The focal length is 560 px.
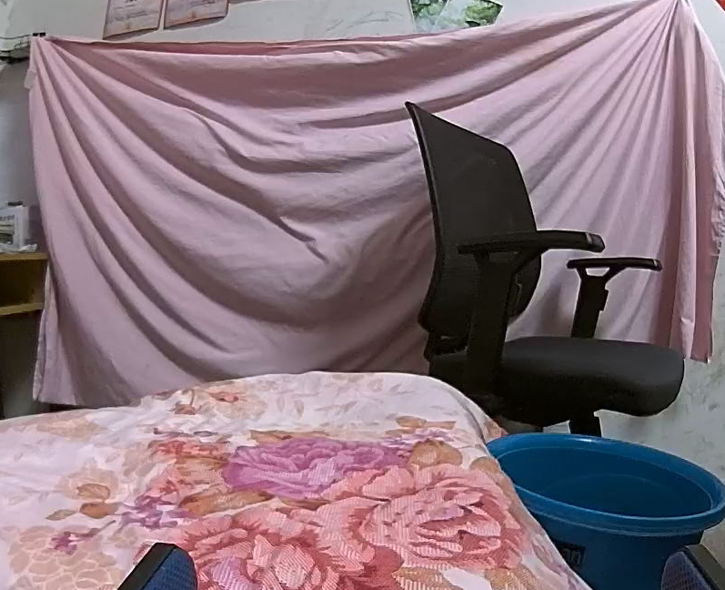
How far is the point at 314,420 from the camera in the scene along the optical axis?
55.2cm

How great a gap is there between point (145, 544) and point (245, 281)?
3.700 feet

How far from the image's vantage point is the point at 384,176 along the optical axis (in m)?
1.359

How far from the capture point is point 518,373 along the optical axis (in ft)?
2.765

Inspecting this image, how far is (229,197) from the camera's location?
1.378 metres

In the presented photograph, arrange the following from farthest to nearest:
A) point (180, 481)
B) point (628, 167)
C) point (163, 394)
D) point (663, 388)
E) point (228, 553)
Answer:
point (628, 167), point (663, 388), point (163, 394), point (180, 481), point (228, 553)

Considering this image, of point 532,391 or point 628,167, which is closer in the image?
point 532,391

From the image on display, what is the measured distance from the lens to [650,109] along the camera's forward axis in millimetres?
1327

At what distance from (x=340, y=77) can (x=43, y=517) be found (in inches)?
49.67

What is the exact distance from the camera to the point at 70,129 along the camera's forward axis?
1.361 meters

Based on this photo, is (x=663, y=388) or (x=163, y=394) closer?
(x=163, y=394)

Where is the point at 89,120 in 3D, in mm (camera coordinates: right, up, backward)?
(-751, 500, -1360)

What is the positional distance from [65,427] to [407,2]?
53.73 inches

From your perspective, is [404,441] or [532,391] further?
[532,391]

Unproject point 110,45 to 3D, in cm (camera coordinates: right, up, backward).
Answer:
(-73.0, 73.9, -138.2)

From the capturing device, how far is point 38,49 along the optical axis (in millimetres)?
1345

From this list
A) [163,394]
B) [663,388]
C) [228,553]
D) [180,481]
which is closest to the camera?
[228,553]

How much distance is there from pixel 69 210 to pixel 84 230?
0.247 ft

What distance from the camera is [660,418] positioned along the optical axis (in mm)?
1384

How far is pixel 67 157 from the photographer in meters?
1.363

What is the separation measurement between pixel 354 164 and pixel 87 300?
0.769m

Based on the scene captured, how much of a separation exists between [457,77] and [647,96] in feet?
1.728

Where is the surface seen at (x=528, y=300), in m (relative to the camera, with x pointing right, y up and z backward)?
(0.399, -0.009, -1.309)
